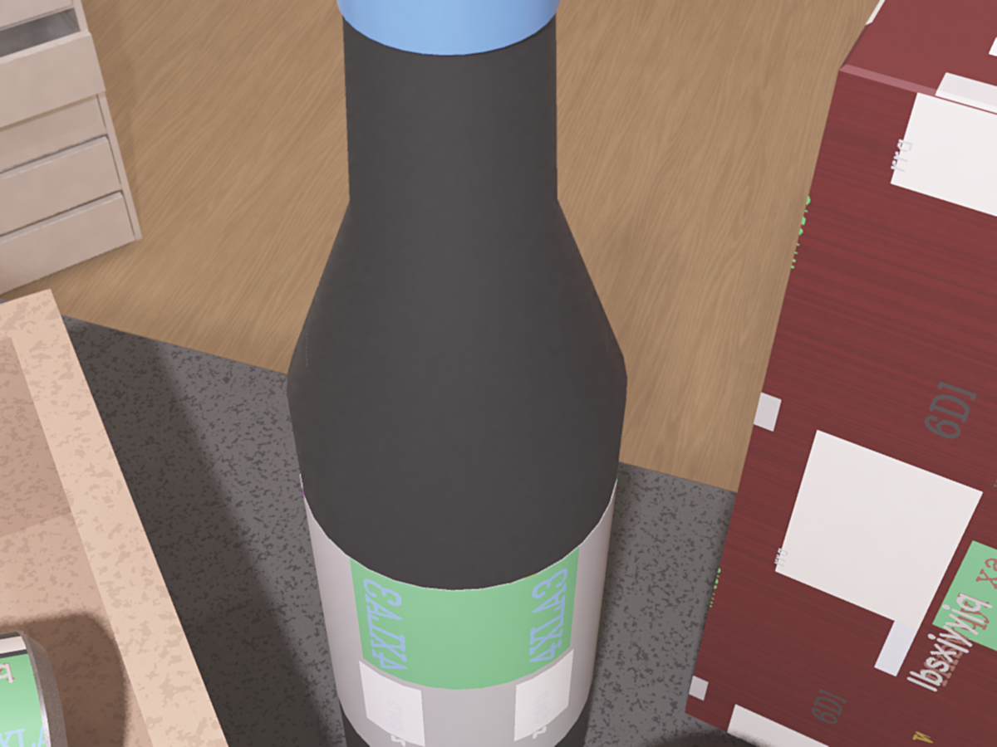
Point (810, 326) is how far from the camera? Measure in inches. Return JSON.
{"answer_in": 8.9}
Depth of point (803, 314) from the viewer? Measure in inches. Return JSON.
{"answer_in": 8.8}
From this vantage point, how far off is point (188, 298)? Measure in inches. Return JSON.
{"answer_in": 69.4}
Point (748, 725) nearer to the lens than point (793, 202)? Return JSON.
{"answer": true}
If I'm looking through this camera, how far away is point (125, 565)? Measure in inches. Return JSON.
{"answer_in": 10.8}
